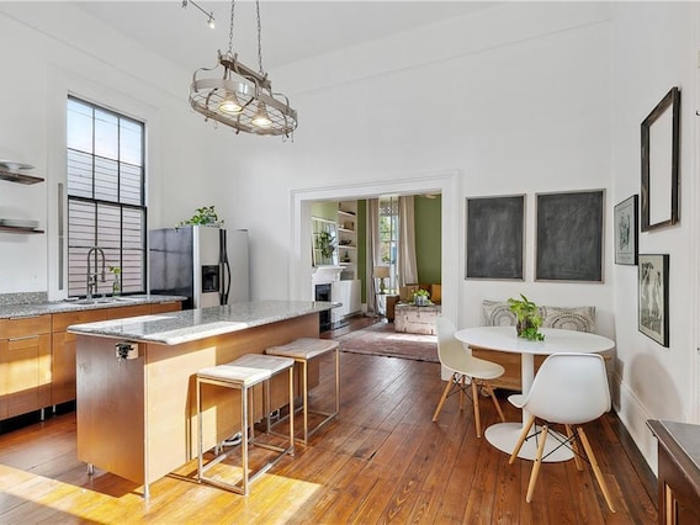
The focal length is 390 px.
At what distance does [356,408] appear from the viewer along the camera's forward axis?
137 inches

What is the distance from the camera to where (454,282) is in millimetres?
4506

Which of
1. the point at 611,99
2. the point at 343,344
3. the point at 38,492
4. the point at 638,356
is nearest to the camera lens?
the point at 38,492

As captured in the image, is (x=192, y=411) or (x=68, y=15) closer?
(x=192, y=411)

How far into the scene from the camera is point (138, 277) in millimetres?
4842

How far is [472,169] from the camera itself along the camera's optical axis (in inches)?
175

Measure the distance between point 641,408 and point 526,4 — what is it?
3.98 m

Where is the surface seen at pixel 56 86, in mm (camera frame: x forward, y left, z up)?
(3873, 2984, 1781)

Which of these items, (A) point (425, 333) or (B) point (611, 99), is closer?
(B) point (611, 99)

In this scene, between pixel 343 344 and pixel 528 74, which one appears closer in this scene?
pixel 528 74

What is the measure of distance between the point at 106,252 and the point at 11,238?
40.0 inches

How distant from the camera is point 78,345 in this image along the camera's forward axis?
7.52 feet

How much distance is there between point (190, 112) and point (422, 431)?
511 cm

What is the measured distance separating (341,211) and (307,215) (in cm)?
373

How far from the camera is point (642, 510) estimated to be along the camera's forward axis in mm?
2111

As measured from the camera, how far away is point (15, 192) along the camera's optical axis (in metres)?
3.52

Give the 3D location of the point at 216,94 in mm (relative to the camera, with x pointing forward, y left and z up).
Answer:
(2493, 859, 1078)

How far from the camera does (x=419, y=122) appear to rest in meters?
4.71

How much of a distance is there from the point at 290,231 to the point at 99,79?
9.18ft

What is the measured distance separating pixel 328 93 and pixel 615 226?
12.0ft

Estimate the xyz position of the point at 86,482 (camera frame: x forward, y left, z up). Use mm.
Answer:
(2234, 1535, -1282)

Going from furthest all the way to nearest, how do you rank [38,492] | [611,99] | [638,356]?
[611,99]
[638,356]
[38,492]

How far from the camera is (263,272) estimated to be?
18.7 ft
